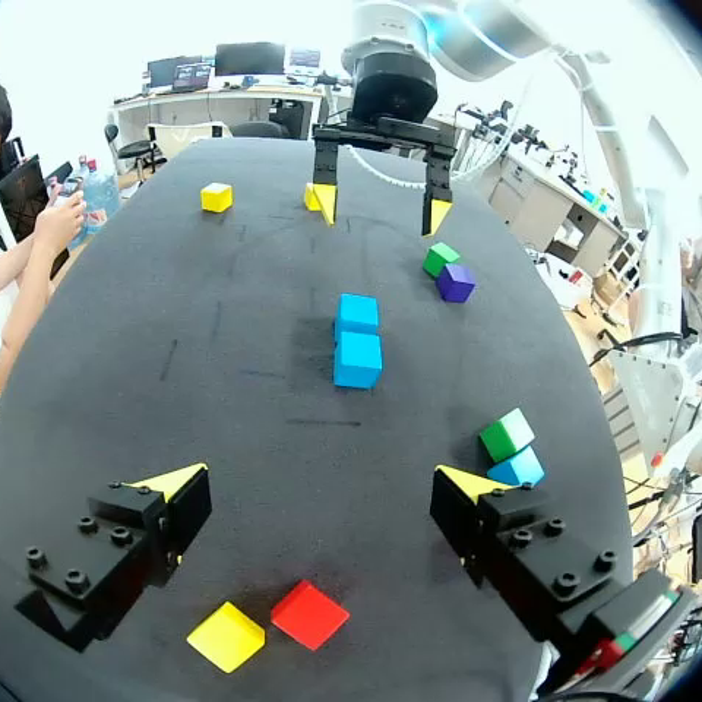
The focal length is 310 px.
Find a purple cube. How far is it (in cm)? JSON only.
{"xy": [457, 281], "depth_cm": 29.4}
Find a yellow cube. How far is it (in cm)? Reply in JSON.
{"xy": [215, 196], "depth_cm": 34.3}
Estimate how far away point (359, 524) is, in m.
0.180
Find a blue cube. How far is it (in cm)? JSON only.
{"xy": [359, 357], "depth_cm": 22.1}
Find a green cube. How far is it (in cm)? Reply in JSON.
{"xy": [508, 435], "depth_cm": 20.1}
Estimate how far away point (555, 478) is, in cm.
21.1
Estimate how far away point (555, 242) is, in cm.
165.0
